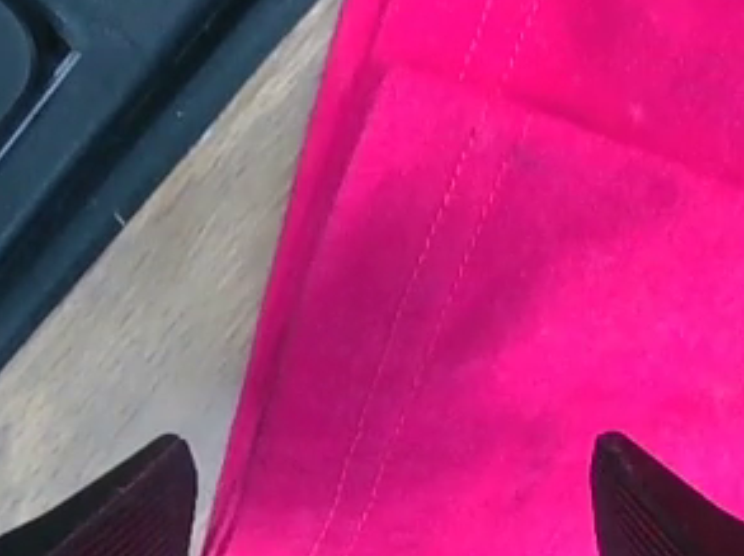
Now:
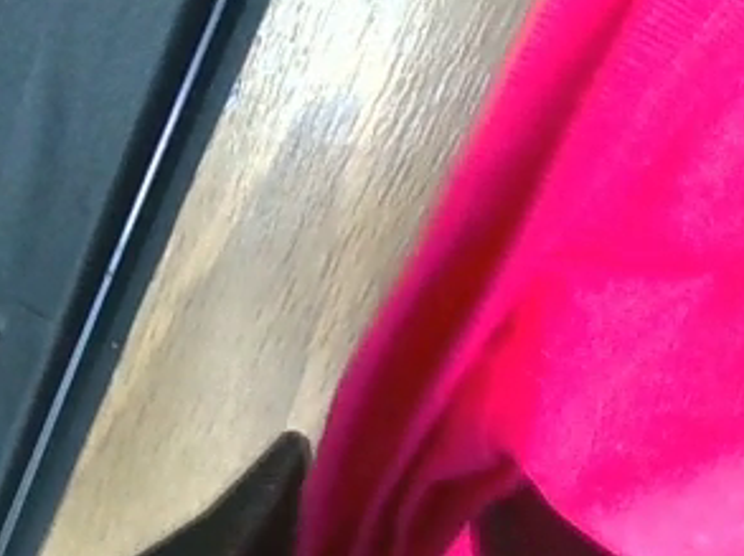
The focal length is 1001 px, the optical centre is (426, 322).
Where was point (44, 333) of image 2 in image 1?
[130, 67]
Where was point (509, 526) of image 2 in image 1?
on the gripper
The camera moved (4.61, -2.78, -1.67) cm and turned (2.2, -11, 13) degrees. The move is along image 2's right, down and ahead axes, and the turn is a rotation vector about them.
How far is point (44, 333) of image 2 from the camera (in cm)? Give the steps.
In image 1: (130, 67)
Lens distortion: small
Corrected for the turn = (130, 67) rotated by (-2.2, 11, -13) degrees = (288, 165)
Parallax in x = 288 - 44 = 244 px
Pixels from centre = 288 - 426 = -138 px
Depth = (focal length * move right - pixels from centre * move ahead) / parallax = (1001 * 4.61 - (-138) * (-1.67)) / 244 = (4614.61 - 230.46) / 244 = 4384.15 / 244 = 18.0 cm
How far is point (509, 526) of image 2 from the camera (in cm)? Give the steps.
In image 1: it moves with the camera, so can't triangulate
Estimated depth: about 10.5 cm
